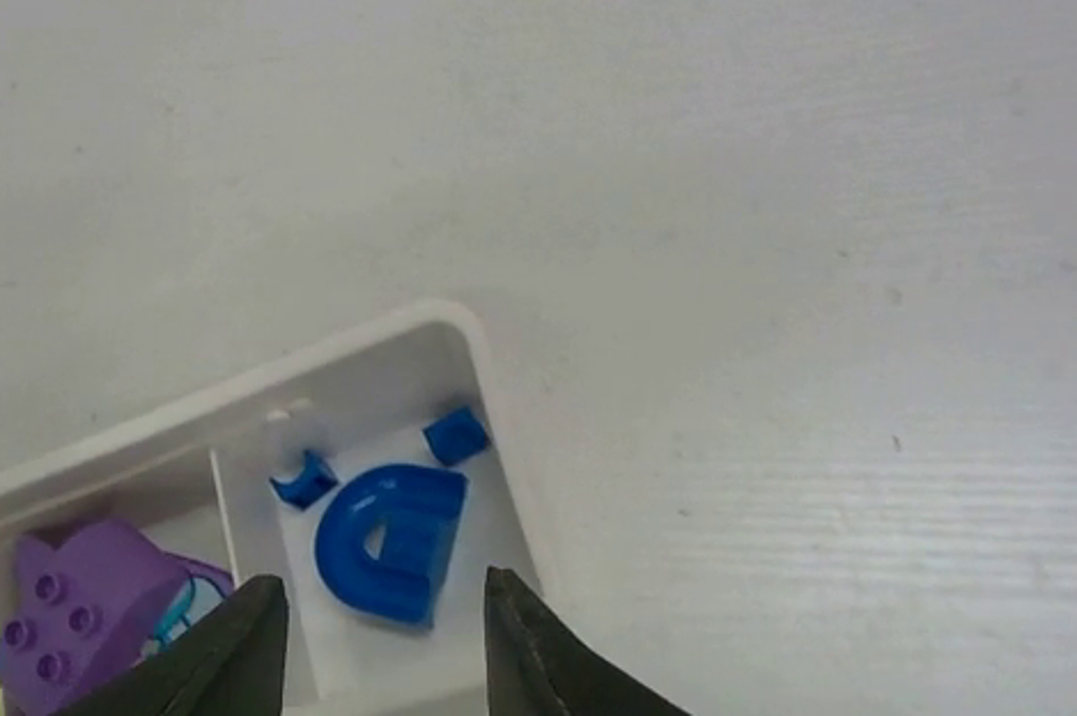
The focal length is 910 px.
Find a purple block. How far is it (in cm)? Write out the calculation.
Position in the image: (97, 593)
Opposite edges: (9, 708), (126, 524)
Size in pixels = sqrt((126 - 9)^2 + (708 - 524)^2) = 218 px
Actual size: about 6.2 cm
Distance = focal length * actual size / size in pixels = 910 * 6.2 / 218 = 25.9 cm
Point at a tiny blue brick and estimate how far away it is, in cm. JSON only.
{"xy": [453, 439], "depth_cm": 27.4}
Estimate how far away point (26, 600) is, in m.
0.263
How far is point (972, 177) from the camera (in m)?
0.259
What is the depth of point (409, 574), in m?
0.261
